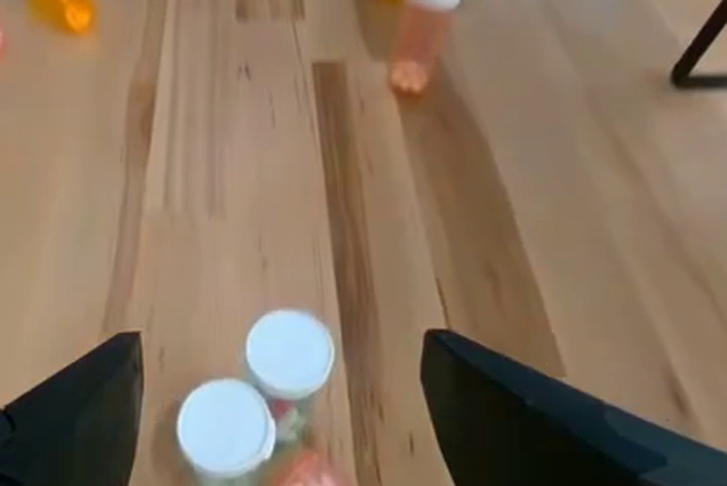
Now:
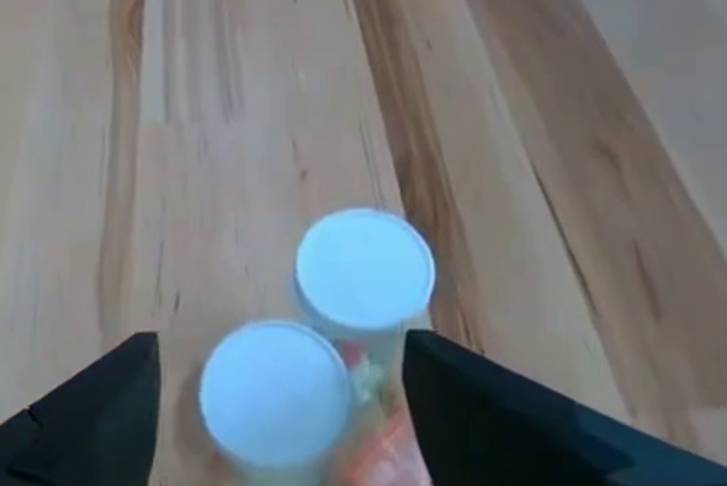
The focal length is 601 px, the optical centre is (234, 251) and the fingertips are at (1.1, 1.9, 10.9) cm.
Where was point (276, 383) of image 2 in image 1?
[227, 422]
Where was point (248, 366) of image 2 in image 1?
[210, 409]
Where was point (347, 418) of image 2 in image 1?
[273, 452]
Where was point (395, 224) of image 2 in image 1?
[316, 324]
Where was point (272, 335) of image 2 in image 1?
[227, 389]
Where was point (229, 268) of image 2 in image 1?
[201, 335]
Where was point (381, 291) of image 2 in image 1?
[300, 370]
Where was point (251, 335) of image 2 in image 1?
[214, 387]
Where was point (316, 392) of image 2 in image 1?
[252, 433]
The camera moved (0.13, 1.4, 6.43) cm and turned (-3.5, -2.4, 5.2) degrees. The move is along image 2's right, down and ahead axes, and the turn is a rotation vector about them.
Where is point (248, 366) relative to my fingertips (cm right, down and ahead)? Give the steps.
Match in image 1: (210, 409)
Lens distortion: small
With the camera's turn undone = (210, 409) rotated by (3.5, 2.4, -5.2) degrees = (248, 371)
Disparity in y = 371 − 366 = 5 px, too small to triangulate
Estimated depth ≈ 10.5 cm
Right of the camera = (x − centre x) × depth / focal length = (248 − 234) × 10.5 / 601 = 0.2 cm
Down from the camera = (y − centre y) × depth / focal length = (366 − 251) × 10.5 / 601 = 2.0 cm
From the fingertips = (right, down, depth) − fingertips = (0.2, 2.0, 10.5) − (1.1, 1.9, 10.9) = (-0.9, 0.1, -0.4) cm
Between the fingers? yes
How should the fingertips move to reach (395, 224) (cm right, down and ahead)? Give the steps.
Match in image 1: (316, 324)
Lens distortion: small
With the camera's turn undone = (316, 324) rotated by (3.5, 2.4, -5.2) degrees = (346, 279)
Disparity in y = 279 − 224 = 55 px
Pixels from centre = 279 − 251 = 28 px
Depth = (focal length × move down − pixels from centre × move ahead) / disparity = (601 × 1.4 − 28 × 6.43) / 55 = (841.4 − 180.04) / 55 = 661.36 / 55 = 12.0 cm
Right of the camera = (x − centre x) × depth / focal length = (395 − 234) × 12.0 / 601 = 3.2 cm
Down from the camera = (y − centre y) × depth / focal length = (224 − 251) × 12.0 / 601 = -0.5 cm
From the fingertips = (right, down, depth) − fingertips = (3.2, -0.5, 12.0) − (1.1, 1.9, 10.9) = (2.1, -2.4, 1.1) cm
Between the fingers? no
